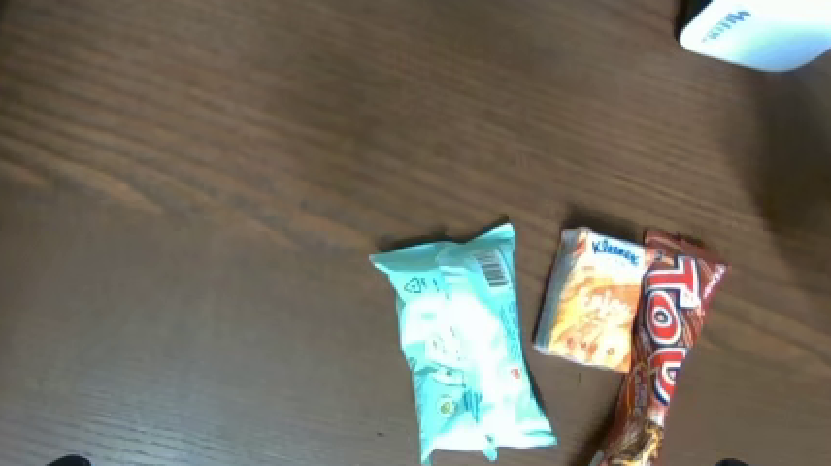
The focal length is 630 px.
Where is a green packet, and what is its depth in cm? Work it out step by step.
Location: (453, 278)
Edge pixels: (407, 363), (519, 337)
Apparent span = sqrt((519 - 407)^2 + (363 - 337)^2) = 115 px
Physical span: about 6.3 cm
Depth = focal length * physical span / apparent span = 630 * 6.3 / 115 = 34.5 cm
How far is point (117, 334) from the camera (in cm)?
33.7
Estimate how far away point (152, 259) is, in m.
0.34
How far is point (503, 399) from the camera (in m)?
0.34
